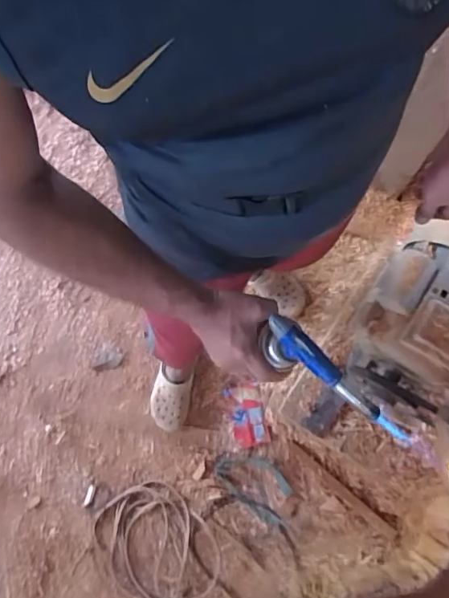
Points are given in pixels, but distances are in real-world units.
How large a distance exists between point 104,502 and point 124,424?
21.5cm

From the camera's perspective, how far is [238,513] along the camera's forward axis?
1336 mm

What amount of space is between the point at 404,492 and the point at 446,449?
30.82 inches

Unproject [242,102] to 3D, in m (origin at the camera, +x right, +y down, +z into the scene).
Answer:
(0.011, -0.116, 0.276)

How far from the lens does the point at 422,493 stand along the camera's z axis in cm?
127.7

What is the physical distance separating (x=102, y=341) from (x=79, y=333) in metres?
0.074

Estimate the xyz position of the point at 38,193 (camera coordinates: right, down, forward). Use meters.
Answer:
(-0.169, -0.097, 0.429)

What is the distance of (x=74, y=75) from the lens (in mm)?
253

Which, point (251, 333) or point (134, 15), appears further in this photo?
point (251, 333)

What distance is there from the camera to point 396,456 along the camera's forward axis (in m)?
1.254

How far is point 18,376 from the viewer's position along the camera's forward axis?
1412 mm

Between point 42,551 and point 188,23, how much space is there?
1461 millimetres

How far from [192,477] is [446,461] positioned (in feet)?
2.958

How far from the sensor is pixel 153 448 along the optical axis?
4.542 ft

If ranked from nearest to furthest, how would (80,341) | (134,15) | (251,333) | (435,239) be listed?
(134,15), (251,333), (435,239), (80,341)

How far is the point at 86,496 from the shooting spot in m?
1.357

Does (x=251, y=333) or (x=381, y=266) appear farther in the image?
(x=381, y=266)

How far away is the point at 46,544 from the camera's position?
1.335 metres

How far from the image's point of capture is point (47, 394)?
55.16 inches

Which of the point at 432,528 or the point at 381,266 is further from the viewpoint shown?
the point at 381,266

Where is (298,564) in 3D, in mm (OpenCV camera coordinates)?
(196, 702, 1292)

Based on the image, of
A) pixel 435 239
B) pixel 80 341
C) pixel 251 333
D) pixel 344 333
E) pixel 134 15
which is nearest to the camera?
pixel 134 15

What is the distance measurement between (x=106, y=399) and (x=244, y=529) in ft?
1.733
